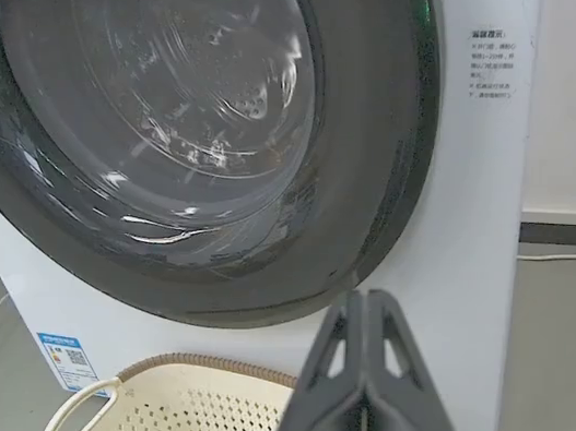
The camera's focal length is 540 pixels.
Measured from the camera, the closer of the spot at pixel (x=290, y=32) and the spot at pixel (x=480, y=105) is the spot at pixel (x=480, y=105).
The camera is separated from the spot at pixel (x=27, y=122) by 55.8 cm.
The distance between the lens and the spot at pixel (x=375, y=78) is 36.9 cm.
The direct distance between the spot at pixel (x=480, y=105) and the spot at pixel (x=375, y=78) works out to 8.2 cm.
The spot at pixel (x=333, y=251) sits 44.7 cm from the camera.
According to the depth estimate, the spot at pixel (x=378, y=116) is 37.9 cm from the camera.
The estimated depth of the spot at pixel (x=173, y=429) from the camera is 66.5 cm.
